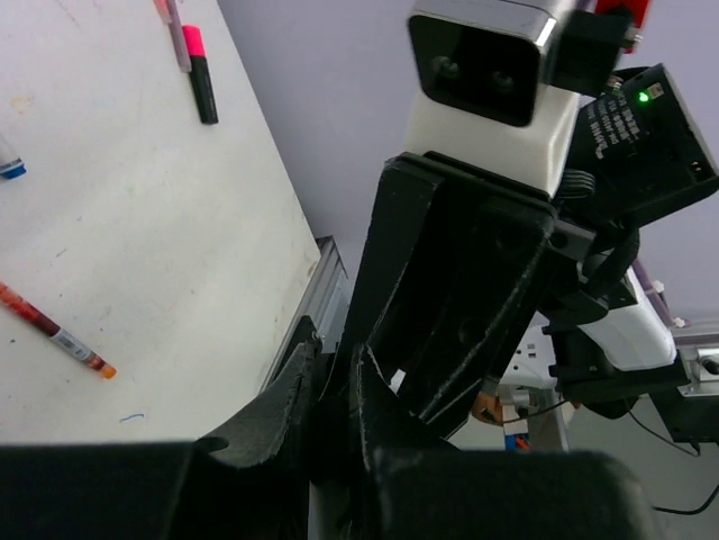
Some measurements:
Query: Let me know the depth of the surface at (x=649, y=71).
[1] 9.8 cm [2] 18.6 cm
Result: [2] 18.6 cm
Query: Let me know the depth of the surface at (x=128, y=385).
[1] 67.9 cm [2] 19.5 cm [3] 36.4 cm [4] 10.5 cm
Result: [3] 36.4 cm
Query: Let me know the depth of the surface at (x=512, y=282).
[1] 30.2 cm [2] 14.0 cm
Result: [2] 14.0 cm
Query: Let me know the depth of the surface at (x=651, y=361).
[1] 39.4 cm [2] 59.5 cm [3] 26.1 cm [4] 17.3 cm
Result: [1] 39.4 cm
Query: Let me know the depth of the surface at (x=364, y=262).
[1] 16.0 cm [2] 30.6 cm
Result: [1] 16.0 cm
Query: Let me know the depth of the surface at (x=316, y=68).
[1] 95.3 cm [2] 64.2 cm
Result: [2] 64.2 cm
